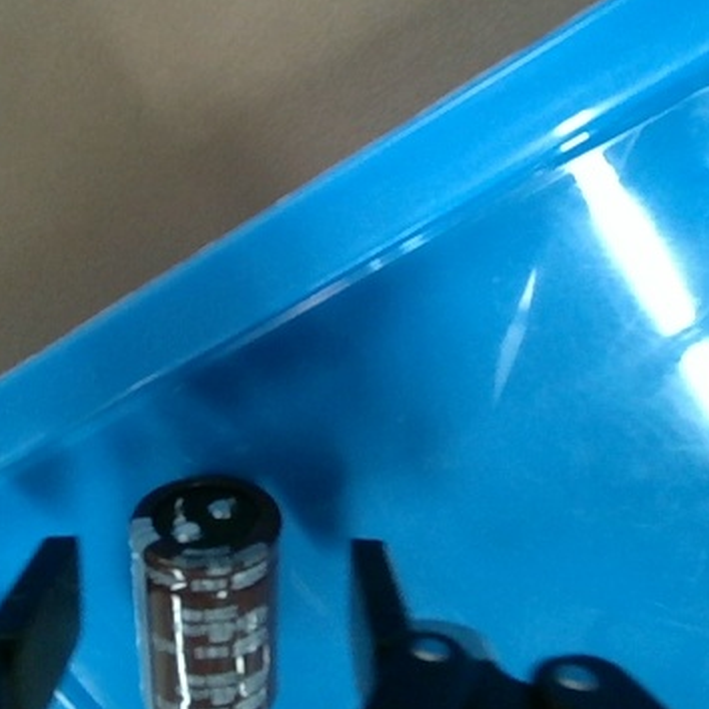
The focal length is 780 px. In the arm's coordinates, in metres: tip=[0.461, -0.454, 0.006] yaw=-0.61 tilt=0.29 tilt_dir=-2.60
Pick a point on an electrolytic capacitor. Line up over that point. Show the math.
Electrolytic capacitor: at (207, 609)
Where the gripper would land: (212, 604)
Error right in the picture ~ 0.003 m
Error up in the picture ~ 0.013 m
Picture right, in the arm's axes = (cos(yaw), sin(yaw)) = (cos(-0.61), sin(-0.61)) = (0.820, -0.573)
Picture up, in the arm's axes = (-sin(yaw), cos(yaw)) = (0.573, 0.820)
Move = error right * picture right + error up * picture up = 0.003 * (0.820, -0.573) + 0.013 * (0.573, 0.820) = (0.010, 0.009) m
Target = tip + move = (0.461, -0.454) + (0.010, 0.009) = (0.471, -0.445) m
Distance to move = sqrt(0.010**2 + 0.009**2) = 0.013 m
Lined up before the move (within 0.02 m)? 0.013 < 0.02, so yes
